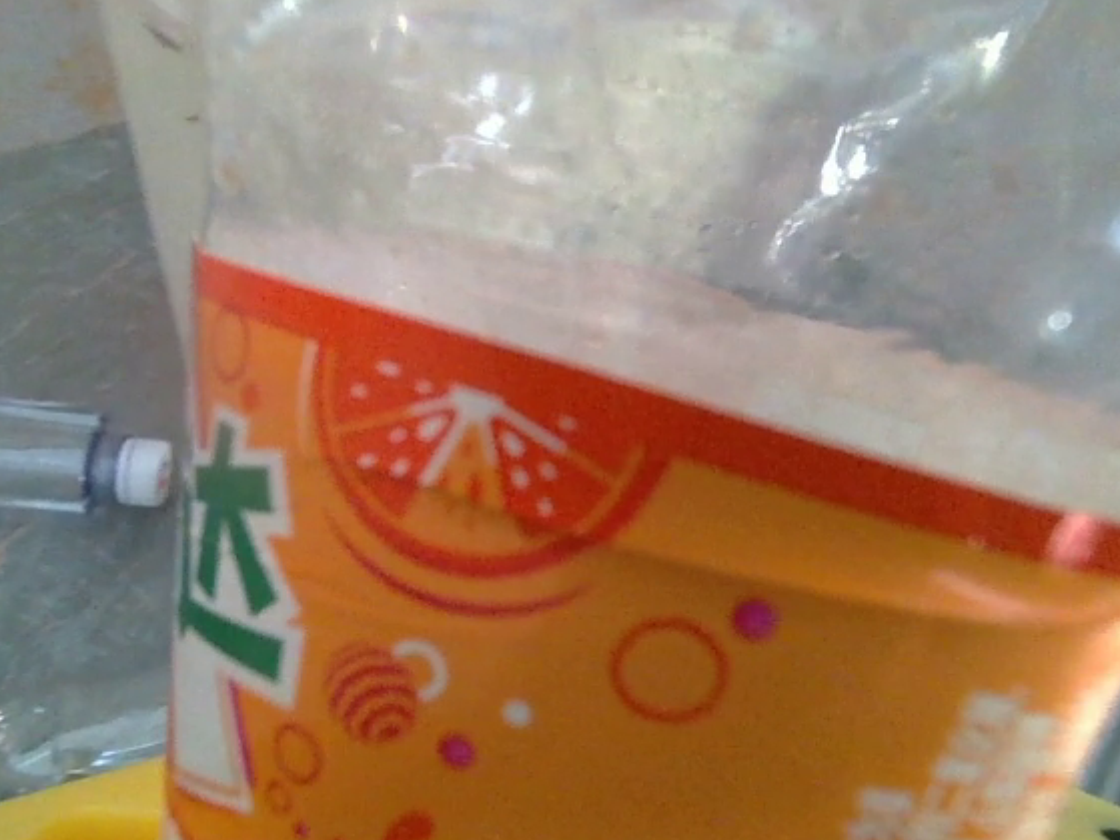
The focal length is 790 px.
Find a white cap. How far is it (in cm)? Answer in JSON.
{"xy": [143, 468], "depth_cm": 36.3}
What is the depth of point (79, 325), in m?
0.446
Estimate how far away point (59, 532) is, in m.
0.380
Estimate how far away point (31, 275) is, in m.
0.458
